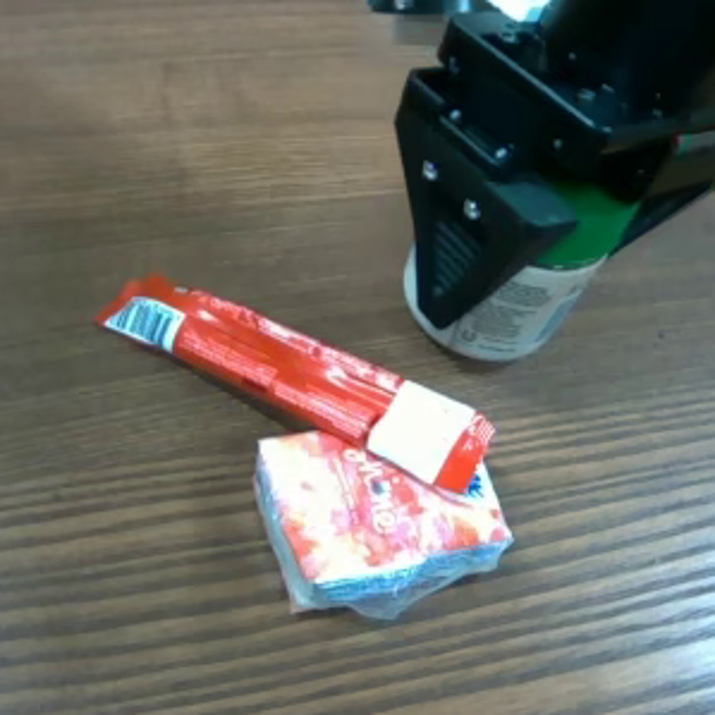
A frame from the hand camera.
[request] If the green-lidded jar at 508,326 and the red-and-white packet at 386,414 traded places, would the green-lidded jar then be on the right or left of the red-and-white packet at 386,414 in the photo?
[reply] Left
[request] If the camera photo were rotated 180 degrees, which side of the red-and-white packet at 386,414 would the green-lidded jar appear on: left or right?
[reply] Left
